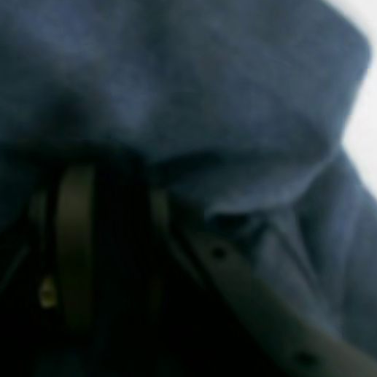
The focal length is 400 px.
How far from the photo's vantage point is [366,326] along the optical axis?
125mm

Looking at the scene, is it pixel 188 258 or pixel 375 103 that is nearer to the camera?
pixel 188 258

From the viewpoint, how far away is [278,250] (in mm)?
114

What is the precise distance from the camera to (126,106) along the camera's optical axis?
0.104 m

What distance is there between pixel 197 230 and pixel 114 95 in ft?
0.135

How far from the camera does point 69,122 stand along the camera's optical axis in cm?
10.3

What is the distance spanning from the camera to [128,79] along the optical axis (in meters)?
0.104

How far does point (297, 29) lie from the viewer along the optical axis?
110 mm

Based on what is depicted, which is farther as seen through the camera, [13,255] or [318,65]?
[318,65]

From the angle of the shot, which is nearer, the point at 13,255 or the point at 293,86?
the point at 13,255

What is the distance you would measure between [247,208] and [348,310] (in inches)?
1.75

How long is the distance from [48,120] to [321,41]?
73mm

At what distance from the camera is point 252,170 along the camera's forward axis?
0.366 feet

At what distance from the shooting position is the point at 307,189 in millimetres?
119

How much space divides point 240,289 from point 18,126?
7.0cm

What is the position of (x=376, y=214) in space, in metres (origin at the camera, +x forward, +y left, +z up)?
(0.125, -0.052, -0.008)

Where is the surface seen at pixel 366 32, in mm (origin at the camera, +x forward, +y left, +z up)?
(121, -46, 41)

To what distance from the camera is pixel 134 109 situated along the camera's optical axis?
0.105m

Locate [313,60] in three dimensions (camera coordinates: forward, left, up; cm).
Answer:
(11.1, -3.0, 3.2)

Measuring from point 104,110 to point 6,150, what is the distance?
29 millimetres
